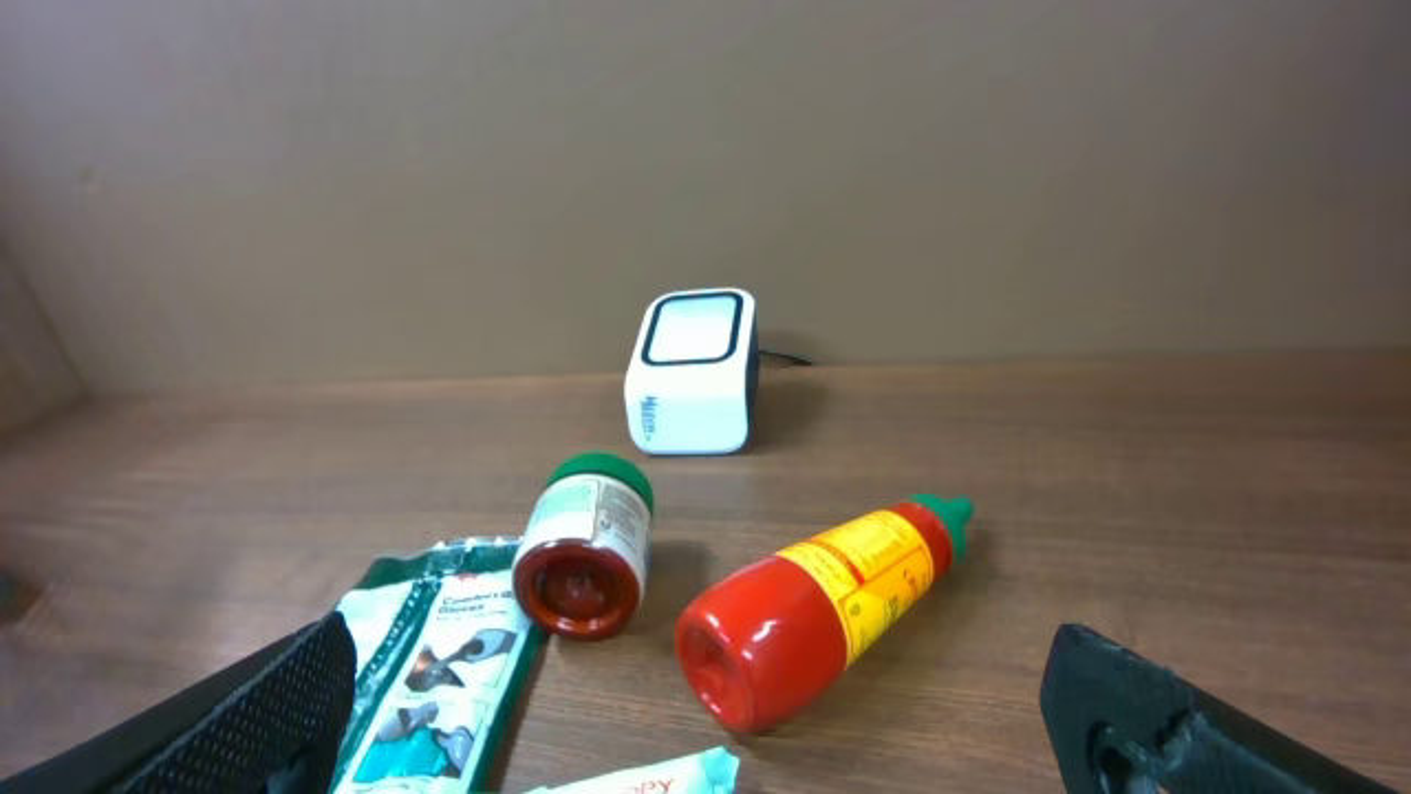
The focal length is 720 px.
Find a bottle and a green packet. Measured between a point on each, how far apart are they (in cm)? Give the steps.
Bottle: pixel (777, 629), depth ~ 27.6 cm
Green packet: pixel (448, 640), depth ~ 35.7 cm
Gap in the image plane ~ 15.9 cm
Depth gap = 35.7 - 27.6 = 8.1 cm
Straight-line distance = sqrt(gap in the image plane**2 + depth gap**2) = sqrt(15.9**2 + 8.1**2) = 17.8 cm
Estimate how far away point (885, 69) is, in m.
0.512
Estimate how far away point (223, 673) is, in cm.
7.4
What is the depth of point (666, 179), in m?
0.592
